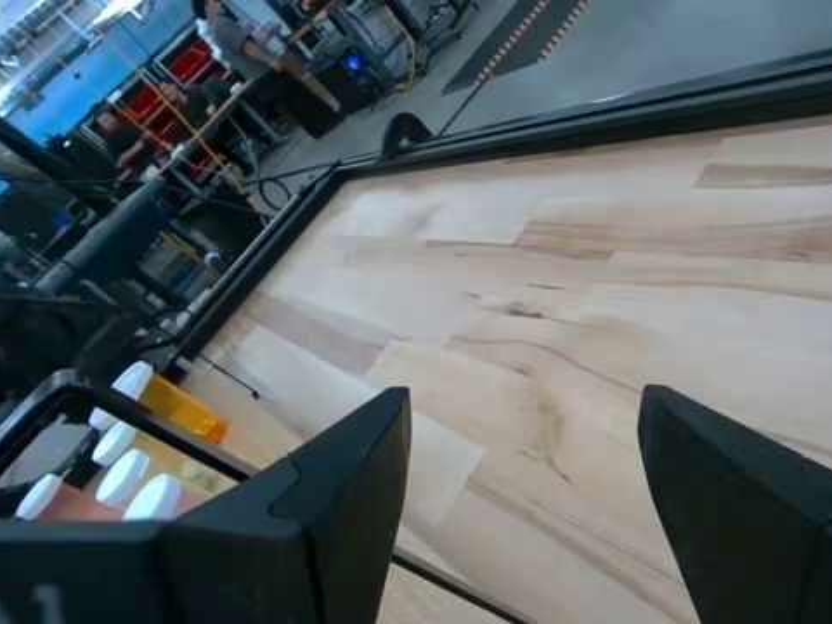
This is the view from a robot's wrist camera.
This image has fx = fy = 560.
- delta to the white cap at (x=118, y=484) (gripper frame) (millimeters): left by 173 / down by 107 / forward by 115
